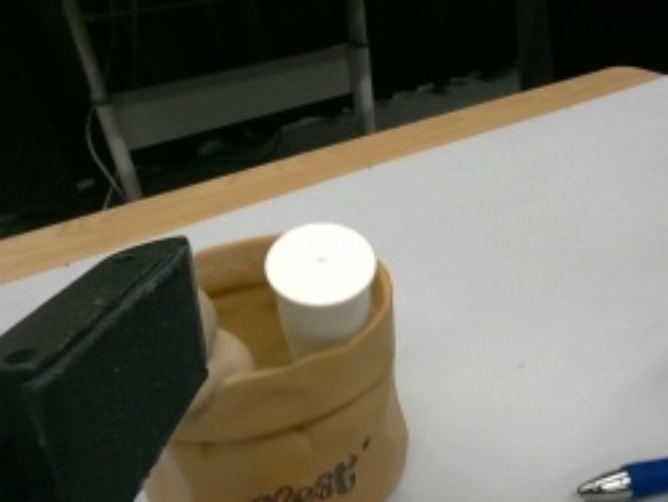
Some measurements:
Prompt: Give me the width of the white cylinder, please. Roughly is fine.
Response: About 24 millimeters.

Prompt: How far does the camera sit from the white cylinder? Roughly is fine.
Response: About 142 millimeters.

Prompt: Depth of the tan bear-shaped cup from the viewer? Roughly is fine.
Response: About 153 millimeters.

